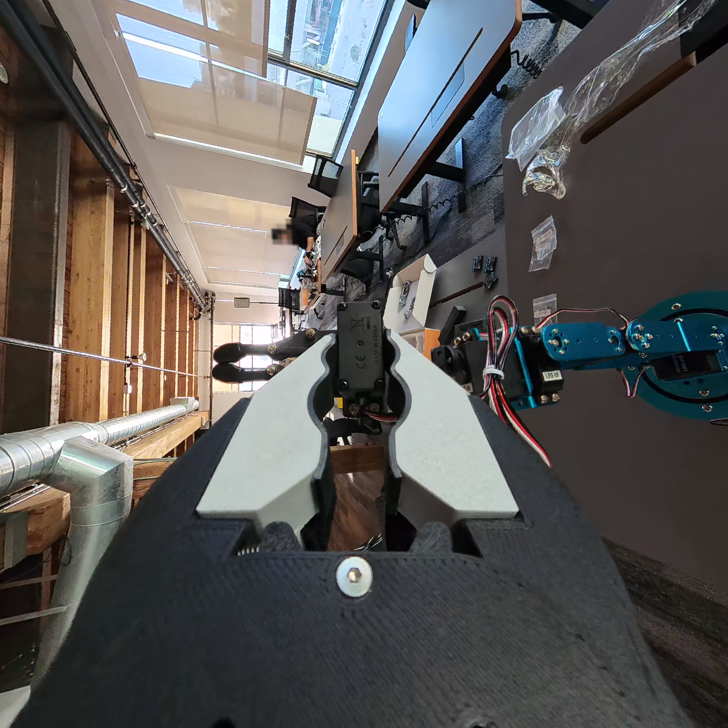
Which sits in front relative to the camera, the point at (182, 88) or the point at (298, 188)?
Answer: The point at (182, 88)
Which sits in front relative to the camera, the point at (96, 257) or the point at (446, 153)?
Answer: The point at (446, 153)
Which sits in front relative to the camera, the point at (166, 75) or the point at (510, 90)?
Answer: The point at (510, 90)
Estimate the camera's range to the point at (99, 38). Write numbers in words.
Answer: Nine feet
Distance from the point at (446, 153) to the point at (182, 88)? Write numbers in words.
Answer: Ten feet
need distance the point at (99, 38) to the point at (166, 75)
Write numbers in words.
Answer: Two feet
Quick check: how far is the point at (510, 90) from the point at (96, 257)? Write numbers in words.
Answer: Fourteen feet
